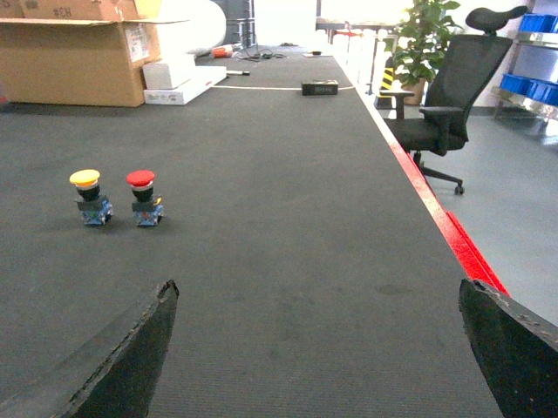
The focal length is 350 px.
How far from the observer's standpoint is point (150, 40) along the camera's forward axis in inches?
46.18

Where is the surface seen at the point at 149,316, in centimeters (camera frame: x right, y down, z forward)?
(-3.2, 2.3, 8.1)

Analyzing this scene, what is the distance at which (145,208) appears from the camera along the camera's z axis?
0.51m

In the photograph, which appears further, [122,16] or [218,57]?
[218,57]

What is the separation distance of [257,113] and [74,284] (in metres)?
0.80

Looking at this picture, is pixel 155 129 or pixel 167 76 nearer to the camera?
pixel 155 129

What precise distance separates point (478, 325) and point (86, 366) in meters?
0.09

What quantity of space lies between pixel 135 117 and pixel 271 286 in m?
0.84

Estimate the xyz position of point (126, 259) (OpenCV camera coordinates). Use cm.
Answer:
(-20.6, 5.7, 45.7)

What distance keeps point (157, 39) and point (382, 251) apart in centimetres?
115.1

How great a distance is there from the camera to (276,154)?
31.61 inches

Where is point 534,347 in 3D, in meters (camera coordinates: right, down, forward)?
(0.054, 0.028, 0.075)

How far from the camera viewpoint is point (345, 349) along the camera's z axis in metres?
0.34

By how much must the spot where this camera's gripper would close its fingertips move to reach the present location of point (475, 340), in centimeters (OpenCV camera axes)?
(4.0, 0.9, -1.1)

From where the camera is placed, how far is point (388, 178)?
69.9 cm

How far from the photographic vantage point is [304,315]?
1.240 feet

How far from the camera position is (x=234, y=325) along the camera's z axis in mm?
365

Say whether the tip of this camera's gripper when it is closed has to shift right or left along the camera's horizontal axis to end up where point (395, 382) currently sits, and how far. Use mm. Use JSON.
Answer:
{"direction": "right", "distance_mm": 90}

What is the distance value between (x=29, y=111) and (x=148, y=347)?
1.29 metres

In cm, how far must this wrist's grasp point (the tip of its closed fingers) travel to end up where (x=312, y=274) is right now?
34.0

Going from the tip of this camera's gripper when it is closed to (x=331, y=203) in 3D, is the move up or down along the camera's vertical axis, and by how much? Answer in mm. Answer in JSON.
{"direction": "up", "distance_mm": 45}

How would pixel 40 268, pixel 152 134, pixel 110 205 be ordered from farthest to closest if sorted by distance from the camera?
1. pixel 152 134
2. pixel 110 205
3. pixel 40 268

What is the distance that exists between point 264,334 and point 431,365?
161 millimetres

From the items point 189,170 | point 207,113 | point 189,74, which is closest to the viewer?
point 189,170

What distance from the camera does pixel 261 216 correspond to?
56.0 cm

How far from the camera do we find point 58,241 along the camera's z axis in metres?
0.49

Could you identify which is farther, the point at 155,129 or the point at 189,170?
the point at 155,129
